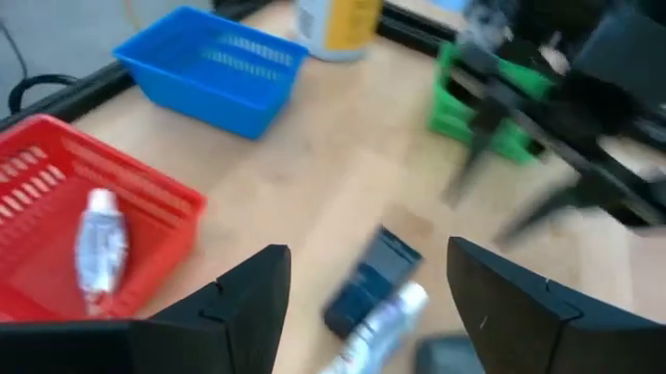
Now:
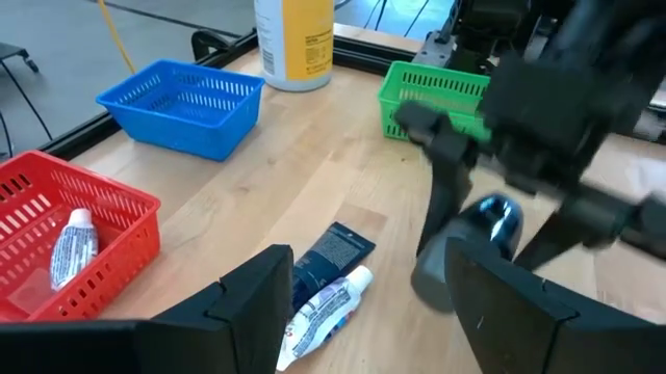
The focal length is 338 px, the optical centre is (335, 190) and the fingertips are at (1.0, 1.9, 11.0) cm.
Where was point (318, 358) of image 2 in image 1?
out of view
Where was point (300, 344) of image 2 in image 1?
[361, 370]
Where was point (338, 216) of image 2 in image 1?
[384, 220]
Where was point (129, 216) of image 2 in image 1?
[164, 206]
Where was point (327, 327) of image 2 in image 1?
[385, 352]
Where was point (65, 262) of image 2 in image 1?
[92, 257]
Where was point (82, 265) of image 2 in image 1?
[113, 260]
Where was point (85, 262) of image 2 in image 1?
[116, 257]
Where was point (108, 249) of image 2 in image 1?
[148, 247]
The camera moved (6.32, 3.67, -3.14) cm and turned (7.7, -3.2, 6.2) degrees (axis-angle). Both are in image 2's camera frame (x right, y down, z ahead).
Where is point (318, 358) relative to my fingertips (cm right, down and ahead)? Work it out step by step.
In image 1: out of view, so can't triangulate
Estimated depth ≈ 23.6 cm
Right of the camera ≈ -1.2 cm
Down from the camera ≈ 11.9 cm
Offset = (right, down, depth) - fingertips = (-1.2, 11.9, 23.6) - (1.0, 1.9, 11.0) = (-2.2, 10.0, 12.6) cm
Is that point where the fingertips would close? no
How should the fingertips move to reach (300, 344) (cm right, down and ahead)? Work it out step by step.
In image 1: (361, 370)
Lens distortion: small
Corrected for the turn = (361, 370) rotated by (-7.7, 3.2, -6.2) degrees = (407, 429)
Disparity in x = 407 - 300 = 107 px
Pixels from centre = 407 - 335 = 72 px
Depth = (focal length · move right - pixels from centre · move ahead) / disparity = (338 · 6.32 - 72 · (-3.14)) / 107 = (2136.16 - (-226.08)) / 107 = 2362.24 / 107 = 22.1 cm
Right of the camera = (x - centre x) · depth / focal length = (300 - 335) · 22.1 / 338 = -2.3 cm
Down from the camera = (y - centre y) · depth / focal length = (344 - 190) · 22.1 / 338 = 10.1 cm
Offset = (right, down, depth) - fingertips = (-2.3, 10.1, 22.1) - (1.0, 1.9, 11.0) = (-3.3, 8.2, 11.1) cm
Is that point where the fingertips would close? no
